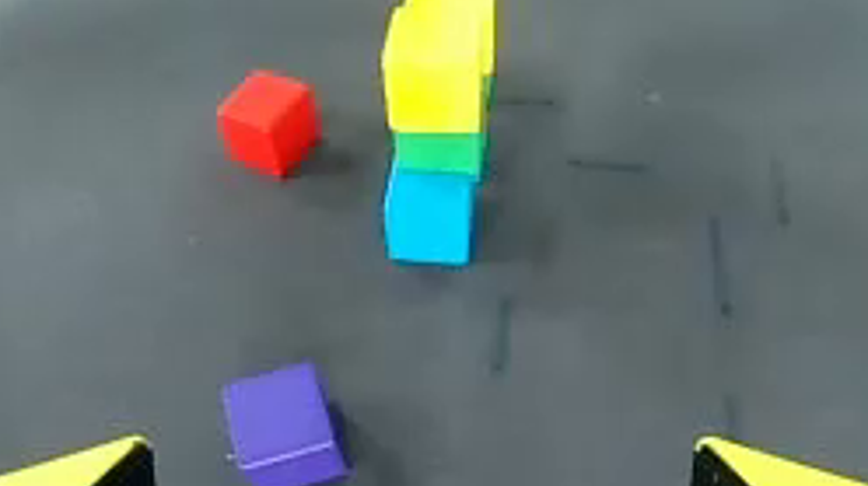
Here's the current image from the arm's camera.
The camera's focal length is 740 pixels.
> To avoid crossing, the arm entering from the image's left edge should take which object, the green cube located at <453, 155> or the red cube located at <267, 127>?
The red cube.
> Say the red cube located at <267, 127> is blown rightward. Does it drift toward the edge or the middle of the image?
The middle.
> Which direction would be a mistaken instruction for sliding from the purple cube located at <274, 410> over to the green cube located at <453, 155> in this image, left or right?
Left.
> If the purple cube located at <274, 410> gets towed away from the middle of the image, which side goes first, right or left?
Left.
